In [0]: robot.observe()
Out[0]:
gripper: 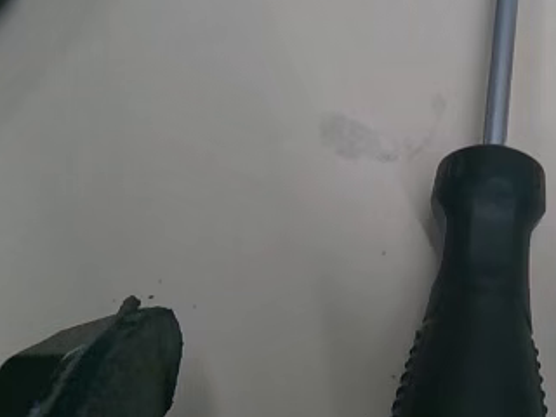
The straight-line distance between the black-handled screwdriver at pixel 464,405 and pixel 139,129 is nine centimetres.
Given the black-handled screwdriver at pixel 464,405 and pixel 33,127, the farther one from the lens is pixel 33,127.
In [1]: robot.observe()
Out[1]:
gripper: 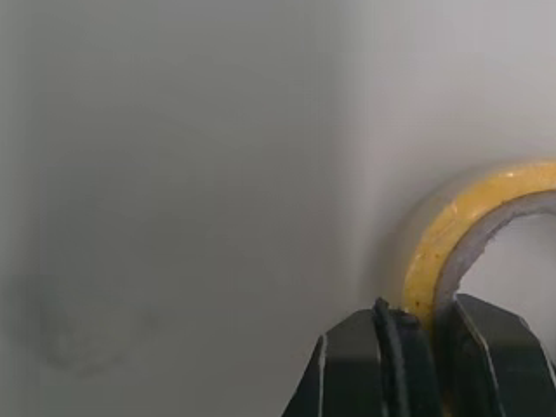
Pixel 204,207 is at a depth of eleven centimetres.
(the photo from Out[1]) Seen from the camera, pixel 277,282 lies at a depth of eleven centimetres.
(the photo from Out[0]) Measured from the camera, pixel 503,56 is thirteen centimetres away.
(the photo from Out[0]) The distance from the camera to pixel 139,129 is fifteen centimetres.
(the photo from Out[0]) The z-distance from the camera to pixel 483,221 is eleven centimetres.
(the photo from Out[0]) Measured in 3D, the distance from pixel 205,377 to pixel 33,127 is seven centimetres.
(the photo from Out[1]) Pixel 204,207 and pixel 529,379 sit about six centimetres from each other.
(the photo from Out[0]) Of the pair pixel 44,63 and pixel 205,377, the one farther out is pixel 44,63.
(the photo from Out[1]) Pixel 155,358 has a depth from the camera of eleven centimetres.
